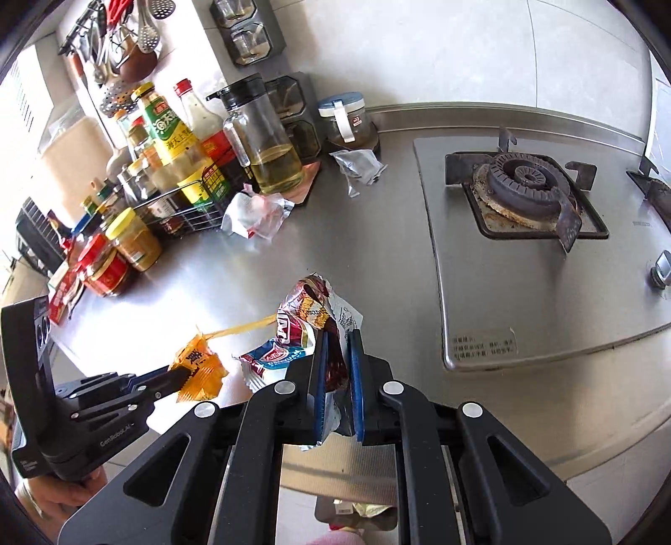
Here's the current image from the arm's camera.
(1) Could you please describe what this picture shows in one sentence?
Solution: Two black grippers hold crumpled snack wrappers over a stainless steel kitchen counter, with a gas stove on the right and a rack of bottles and jars on the left.
(2) Can you tell if the gas burner @ (524, 185) is closer to the camera than the hob plate @ (545, 294)?
Solution: No.
(3) need distance pixel (292, 139) to the maroon snack wrapper @ (310, 310)
Give it in metres. A rough figure will do.
Solution: 0.40
(4) Work out how far the blue-and-white wrapper @ (273, 356) is from the camera's viewpoint. Give it in metres. A rough figure will do.
Solution: 0.13
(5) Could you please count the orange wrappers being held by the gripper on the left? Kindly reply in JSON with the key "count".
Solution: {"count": 1}
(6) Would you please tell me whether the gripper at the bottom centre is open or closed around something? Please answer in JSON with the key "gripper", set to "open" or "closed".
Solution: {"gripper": "closed"}
